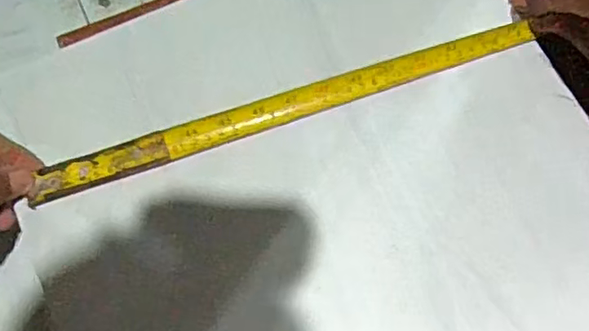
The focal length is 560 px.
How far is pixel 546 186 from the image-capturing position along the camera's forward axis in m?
0.404

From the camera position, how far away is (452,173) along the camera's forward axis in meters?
0.405

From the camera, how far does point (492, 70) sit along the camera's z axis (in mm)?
425

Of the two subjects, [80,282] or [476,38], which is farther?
[476,38]

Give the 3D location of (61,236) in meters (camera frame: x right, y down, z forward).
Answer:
(-0.162, 0.050, 0.389)

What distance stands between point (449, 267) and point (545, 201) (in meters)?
0.087

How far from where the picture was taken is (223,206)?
0.395 metres

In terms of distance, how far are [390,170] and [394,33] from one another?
0.112 metres

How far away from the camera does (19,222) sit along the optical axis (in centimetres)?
39.3

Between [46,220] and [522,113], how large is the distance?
0.354m

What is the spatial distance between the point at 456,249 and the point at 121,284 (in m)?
0.231

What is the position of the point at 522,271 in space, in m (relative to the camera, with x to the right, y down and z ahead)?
(0.157, 0.073, 0.387)

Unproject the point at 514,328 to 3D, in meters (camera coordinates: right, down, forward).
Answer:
(0.147, 0.110, 0.376)

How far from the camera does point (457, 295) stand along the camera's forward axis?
0.380 metres

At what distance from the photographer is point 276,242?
0.391m

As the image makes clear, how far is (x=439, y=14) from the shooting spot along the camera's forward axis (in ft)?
1.446

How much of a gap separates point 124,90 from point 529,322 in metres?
0.334

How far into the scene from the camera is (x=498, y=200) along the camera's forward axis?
40.1cm

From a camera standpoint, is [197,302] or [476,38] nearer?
[197,302]

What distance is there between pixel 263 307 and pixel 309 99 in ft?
0.501
